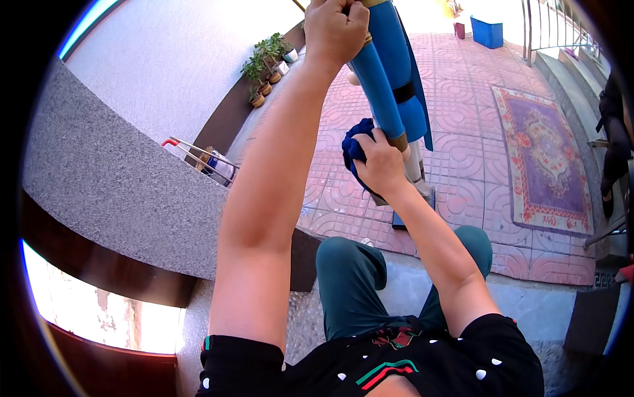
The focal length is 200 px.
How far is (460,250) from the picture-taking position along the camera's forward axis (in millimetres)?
287

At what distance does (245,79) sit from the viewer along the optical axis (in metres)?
1.86

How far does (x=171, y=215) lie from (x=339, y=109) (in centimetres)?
137.9

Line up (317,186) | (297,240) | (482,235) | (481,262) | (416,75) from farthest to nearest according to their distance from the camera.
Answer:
(317,186), (297,240), (482,235), (481,262), (416,75)

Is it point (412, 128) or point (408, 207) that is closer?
point (408, 207)

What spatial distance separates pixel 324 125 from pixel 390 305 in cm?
127.5

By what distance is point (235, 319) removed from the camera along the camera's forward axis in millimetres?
148

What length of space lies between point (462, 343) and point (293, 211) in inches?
10.43

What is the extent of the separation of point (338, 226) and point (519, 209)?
3.103 ft

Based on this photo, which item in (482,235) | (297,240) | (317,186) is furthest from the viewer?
(317,186)

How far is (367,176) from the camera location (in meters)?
0.35

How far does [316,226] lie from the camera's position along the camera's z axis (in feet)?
3.68

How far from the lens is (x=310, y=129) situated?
0.20 metres

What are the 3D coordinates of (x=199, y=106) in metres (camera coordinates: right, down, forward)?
(-1.371, -1.025, 1.590)

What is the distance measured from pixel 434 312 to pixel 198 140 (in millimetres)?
2253

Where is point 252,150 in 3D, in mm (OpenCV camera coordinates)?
(-80, -55, 189)

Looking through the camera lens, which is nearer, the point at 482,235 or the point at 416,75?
the point at 416,75

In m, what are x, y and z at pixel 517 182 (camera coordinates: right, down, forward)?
(0.925, -0.115, 0.688)

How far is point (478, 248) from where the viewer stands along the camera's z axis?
342mm

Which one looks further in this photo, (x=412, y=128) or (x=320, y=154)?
(x=320, y=154)

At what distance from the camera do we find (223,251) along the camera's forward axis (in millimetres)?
186

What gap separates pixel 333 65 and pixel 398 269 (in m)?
0.83

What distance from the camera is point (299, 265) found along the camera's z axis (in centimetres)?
86.9
